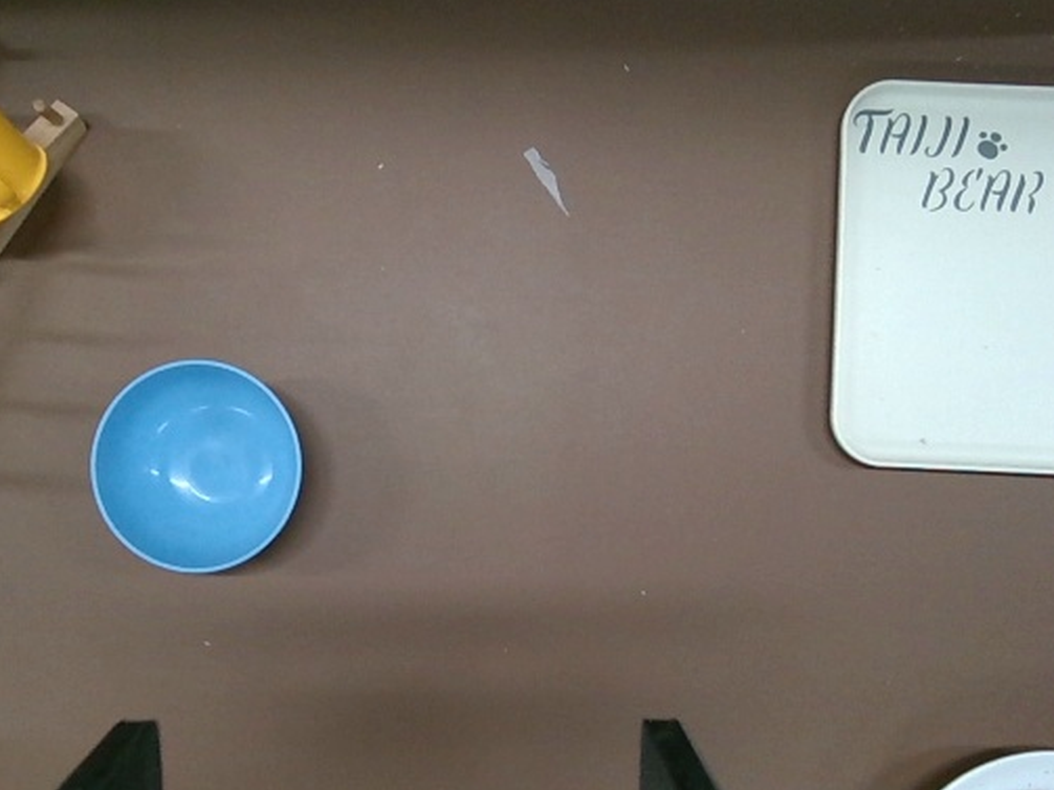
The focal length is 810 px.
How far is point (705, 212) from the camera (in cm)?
55.8
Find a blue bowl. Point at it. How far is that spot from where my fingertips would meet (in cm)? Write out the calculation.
Where the fingertips would meet: at (403, 737), depth ~ 16.4 cm
Blue bowl: at (193, 464), depth ~ 55.1 cm
Ahead = object depth - fingertip depth = 55.1 - 16.4 = 38.7 cm
Right of the fingertips ~ -16.7 cm
Down from the fingertips ~ -3.9 cm
Straight-line distance = sqrt(ahead**2 + right**2 + down**2) = sqrt(38.7**2 + (-16.7)**2 + (-3.9)**2) = 42.3 cm
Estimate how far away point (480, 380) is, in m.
0.559
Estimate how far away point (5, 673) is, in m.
0.562
